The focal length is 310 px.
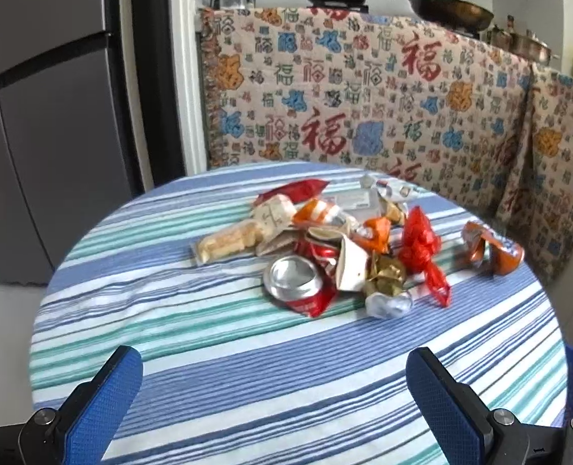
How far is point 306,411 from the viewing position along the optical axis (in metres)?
0.213

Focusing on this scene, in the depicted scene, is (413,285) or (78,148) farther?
(78,148)

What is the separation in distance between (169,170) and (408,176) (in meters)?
0.655

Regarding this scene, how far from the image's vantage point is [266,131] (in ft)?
2.490

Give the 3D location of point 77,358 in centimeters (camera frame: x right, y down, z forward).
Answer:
(-19.7, 11.5, 23.0)

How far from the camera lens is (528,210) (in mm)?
782

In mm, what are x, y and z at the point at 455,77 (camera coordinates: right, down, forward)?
(466, -435, 696)

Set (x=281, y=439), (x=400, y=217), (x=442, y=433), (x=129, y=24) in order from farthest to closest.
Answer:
(x=129, y=24)
(x=400, y=217)
(x=281, y=439)
(x=442, y=433)

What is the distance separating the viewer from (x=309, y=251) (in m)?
0.310

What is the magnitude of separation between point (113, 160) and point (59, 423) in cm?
80.3

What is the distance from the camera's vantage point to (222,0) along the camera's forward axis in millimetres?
676

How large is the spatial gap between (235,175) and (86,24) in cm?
54.8

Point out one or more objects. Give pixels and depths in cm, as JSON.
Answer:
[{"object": "round bench", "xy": [276, 432], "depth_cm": 19.6}]

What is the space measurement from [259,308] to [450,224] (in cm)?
36.0

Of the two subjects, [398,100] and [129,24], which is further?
[398,100]

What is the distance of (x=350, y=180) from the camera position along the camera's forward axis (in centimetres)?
58.8

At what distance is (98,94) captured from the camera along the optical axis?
2.010ft

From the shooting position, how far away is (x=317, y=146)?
0.794 meters
